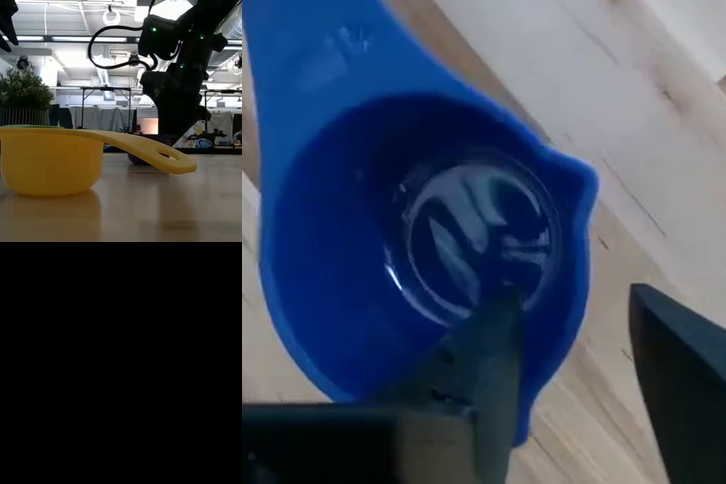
the bowl located at column 427, row 222 L-R distance from jaws (mm): 44 to the left
the bowl located at column 427, row 222 forward offset from the gripper tips along the tool axis (mm): 38
the bowl located at column 427, row 222 above/below tool axis (wrist cam) (mm): 6 up
